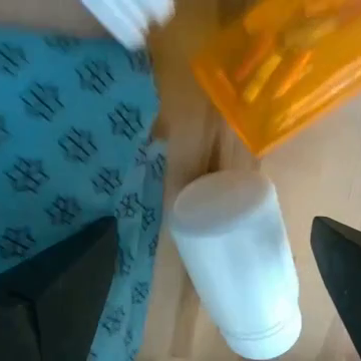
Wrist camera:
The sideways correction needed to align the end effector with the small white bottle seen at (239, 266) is 4 millimeters right.
